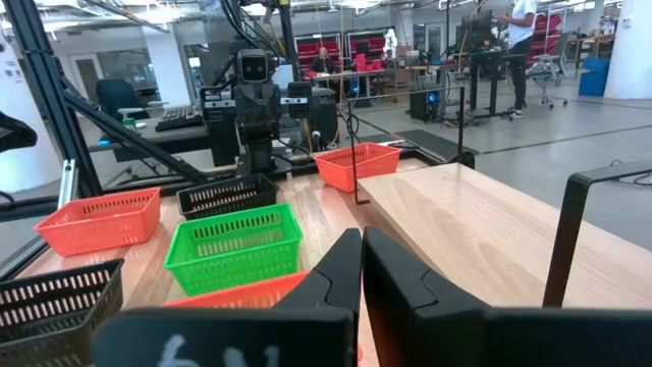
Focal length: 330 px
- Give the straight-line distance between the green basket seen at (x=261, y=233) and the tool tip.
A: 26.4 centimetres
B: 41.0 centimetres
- B
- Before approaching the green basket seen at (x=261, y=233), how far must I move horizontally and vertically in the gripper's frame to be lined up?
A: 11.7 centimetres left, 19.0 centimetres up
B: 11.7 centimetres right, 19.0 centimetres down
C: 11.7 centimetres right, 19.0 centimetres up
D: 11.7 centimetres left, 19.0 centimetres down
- D
